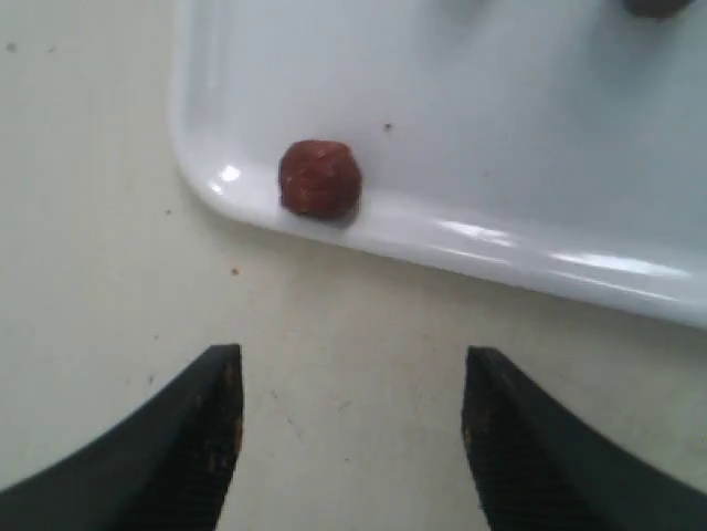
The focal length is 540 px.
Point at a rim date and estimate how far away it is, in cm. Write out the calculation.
Pixel: (318, 178)
Opposite edges: (278, 172), (361, 187)
Span in pixels = √((361 − 278)² + (187 − 172)²) = 84 px
True span ≈ 2.7 cm
Distance from the camera = focal length × true span / span in pixels = 540 × 2.7 / 84 = 17.4 cm
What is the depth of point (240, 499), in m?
0.251
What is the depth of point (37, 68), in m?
0.218
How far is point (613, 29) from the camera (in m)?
0.154
